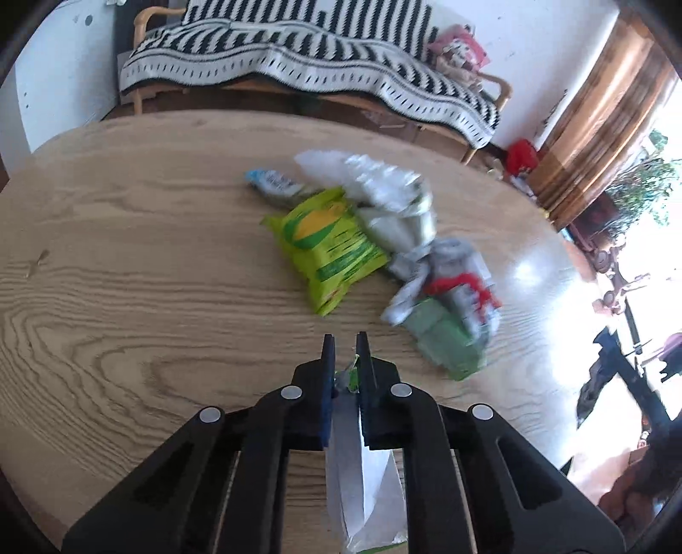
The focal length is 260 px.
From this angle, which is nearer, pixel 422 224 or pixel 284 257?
pixel 422 224

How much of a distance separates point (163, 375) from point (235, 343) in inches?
2.42

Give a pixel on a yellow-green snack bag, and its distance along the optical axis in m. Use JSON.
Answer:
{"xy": [328, 247], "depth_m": 0.184}

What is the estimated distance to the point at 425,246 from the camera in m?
0.224

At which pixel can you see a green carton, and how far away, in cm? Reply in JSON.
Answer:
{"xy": [443, 341], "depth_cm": 19.6}

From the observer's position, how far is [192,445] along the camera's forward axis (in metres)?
0.050

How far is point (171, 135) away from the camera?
26.3cm

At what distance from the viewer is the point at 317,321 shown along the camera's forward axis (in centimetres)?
20.1

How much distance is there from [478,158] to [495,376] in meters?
1.969

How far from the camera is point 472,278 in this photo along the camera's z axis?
0.685ft

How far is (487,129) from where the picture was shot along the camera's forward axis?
93.8cm

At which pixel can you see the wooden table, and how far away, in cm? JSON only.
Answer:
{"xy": [128, 256], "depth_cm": 17.4}

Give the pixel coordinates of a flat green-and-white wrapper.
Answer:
(362, 482)

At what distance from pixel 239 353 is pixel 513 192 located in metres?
0.599

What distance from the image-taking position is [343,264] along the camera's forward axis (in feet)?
0.624

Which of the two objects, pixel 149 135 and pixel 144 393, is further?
pixel 149 135

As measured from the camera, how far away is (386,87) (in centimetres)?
78.9

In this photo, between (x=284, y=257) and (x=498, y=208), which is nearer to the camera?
(x=284, y=257)

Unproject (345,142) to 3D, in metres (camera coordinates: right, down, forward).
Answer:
(0.006, -0.194, 0.347)

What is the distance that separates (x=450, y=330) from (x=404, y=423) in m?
0.144

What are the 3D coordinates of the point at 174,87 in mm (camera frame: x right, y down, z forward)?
(-647, -726, 650)
